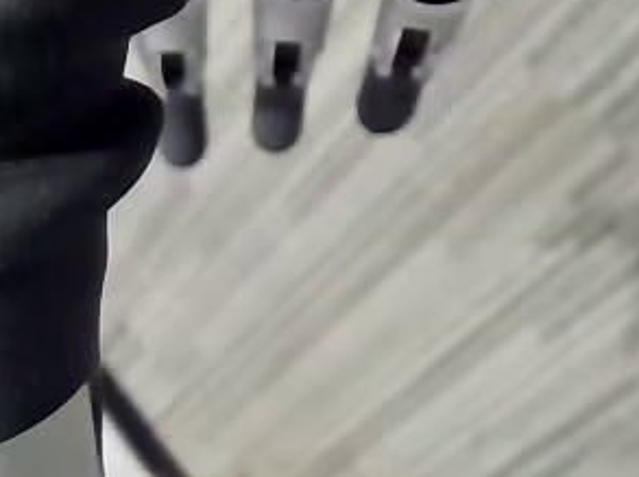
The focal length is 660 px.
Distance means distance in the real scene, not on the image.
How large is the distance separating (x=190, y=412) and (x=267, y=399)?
0.105 meters

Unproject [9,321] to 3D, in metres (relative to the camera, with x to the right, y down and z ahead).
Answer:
(-0.027, 0.007, 0.055)

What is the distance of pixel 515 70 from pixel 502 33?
0.108ft

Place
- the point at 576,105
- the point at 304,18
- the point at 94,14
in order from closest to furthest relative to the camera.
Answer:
the point at 94,14, the point at 304,18, the point at 576,105

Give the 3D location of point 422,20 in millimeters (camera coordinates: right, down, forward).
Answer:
(24, -52, 162)

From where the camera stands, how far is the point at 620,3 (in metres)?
0.530

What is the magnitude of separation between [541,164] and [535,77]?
0.232ft

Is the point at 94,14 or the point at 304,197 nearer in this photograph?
the point at 94,14

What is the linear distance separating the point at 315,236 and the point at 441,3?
1.666 ft

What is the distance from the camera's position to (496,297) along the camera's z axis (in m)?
0.587

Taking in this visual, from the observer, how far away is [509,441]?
0.592 m

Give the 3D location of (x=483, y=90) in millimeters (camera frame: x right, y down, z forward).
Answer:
(135, -126, 577)

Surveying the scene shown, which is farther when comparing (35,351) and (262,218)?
(262,218)

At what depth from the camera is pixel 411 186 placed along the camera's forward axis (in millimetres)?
609

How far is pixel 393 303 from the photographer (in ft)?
2.053

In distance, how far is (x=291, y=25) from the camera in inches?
6.41

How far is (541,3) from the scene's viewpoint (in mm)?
552

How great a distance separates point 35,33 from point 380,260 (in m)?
0.587

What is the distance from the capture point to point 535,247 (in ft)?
1.872

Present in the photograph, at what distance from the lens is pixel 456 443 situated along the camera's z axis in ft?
2.006

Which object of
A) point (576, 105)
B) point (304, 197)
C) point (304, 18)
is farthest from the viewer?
point (304, 197)

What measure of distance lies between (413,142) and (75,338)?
561mm

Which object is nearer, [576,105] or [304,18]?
[304,18]
